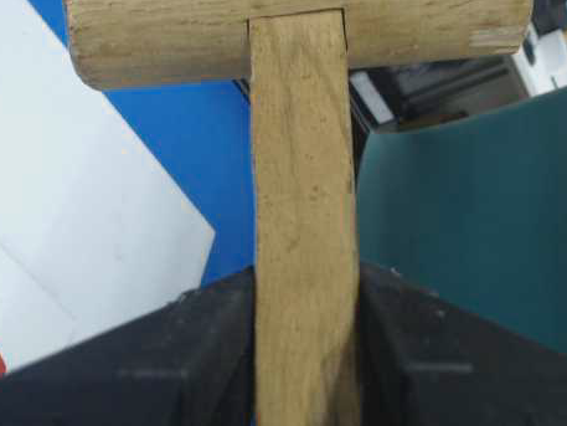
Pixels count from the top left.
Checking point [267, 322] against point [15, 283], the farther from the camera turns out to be point [15, 283].
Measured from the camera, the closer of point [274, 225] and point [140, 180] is point [274, 225].
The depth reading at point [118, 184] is 0.45 m.
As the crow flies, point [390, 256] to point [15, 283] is 0.29 m.
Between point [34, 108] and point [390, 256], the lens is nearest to point [34, 108].
